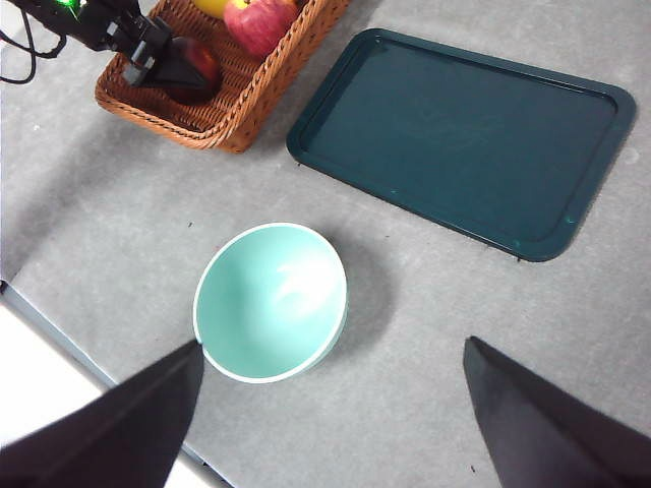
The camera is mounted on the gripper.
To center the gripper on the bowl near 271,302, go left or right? Looks like left.
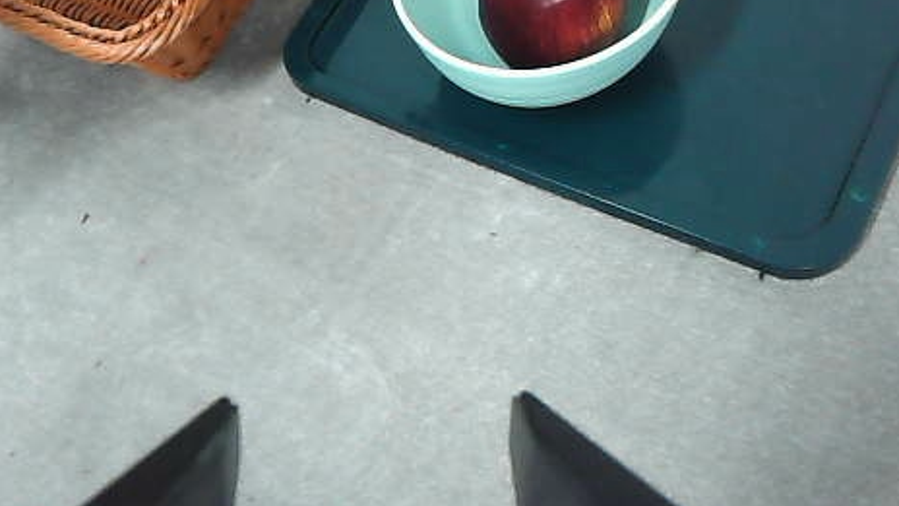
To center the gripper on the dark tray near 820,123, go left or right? Looks like right.
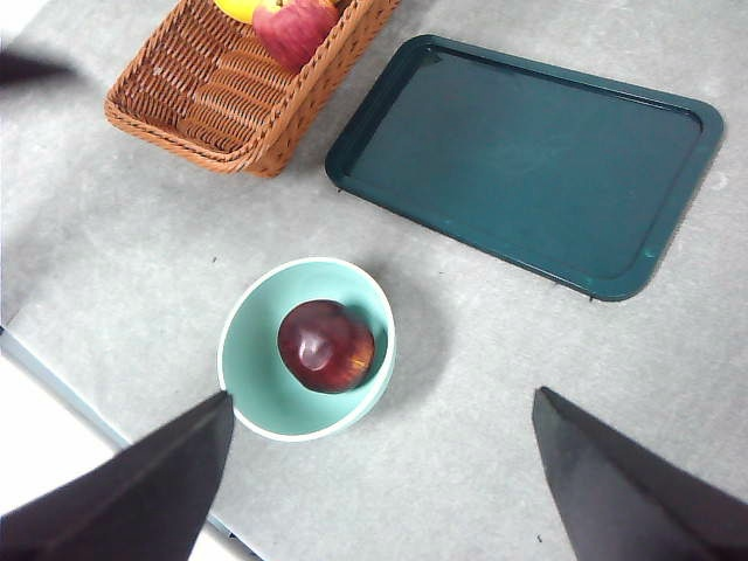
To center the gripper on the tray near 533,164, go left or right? Looks like right.
